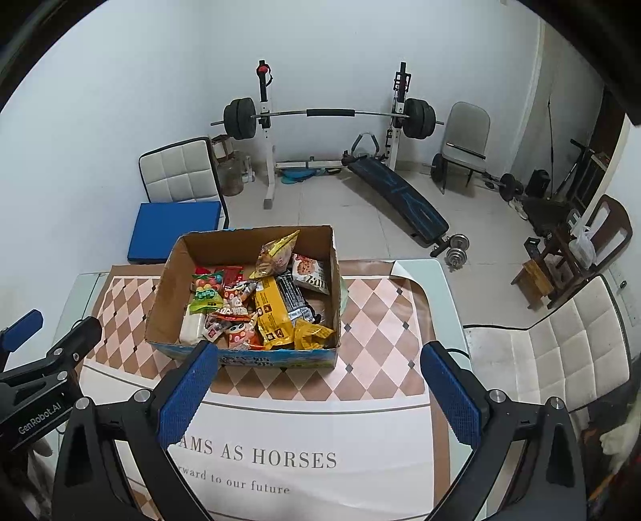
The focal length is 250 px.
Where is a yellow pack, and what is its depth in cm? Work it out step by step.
Location: (272, 314)
Endpoints: (257, 319), (286, 309)
Size in pixels = √((286 - 257)² + (319 - 309)²) = 31 px
True size ≈ 5.5 cm
Depth = focal length · true size / size in pixels = 250 · 5.5 / 31 = 44.4 cm
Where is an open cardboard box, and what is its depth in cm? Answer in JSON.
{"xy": [168, 280], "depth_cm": 42.0}
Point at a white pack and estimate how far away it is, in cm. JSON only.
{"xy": [191, 328], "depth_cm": 40.9}
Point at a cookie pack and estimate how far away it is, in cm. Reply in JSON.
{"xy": [310, 274], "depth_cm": 47.2}
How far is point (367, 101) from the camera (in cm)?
148.1
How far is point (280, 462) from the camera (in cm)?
29.6
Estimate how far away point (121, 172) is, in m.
0.702
